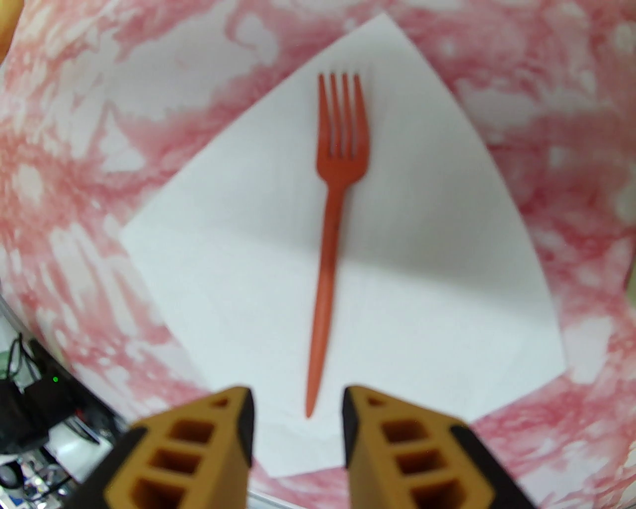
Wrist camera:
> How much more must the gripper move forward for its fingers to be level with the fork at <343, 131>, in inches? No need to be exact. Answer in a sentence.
The gripper's remaining advance to be level with the fork at <343, 131> is 3 inches.
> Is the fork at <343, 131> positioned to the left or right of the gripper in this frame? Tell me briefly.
The fork at <343, 131> lies to the gripper's right.
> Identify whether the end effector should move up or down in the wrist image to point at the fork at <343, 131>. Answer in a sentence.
Seen from the hand camera, aiming at the fork at <343, 131> calls for a shift up.
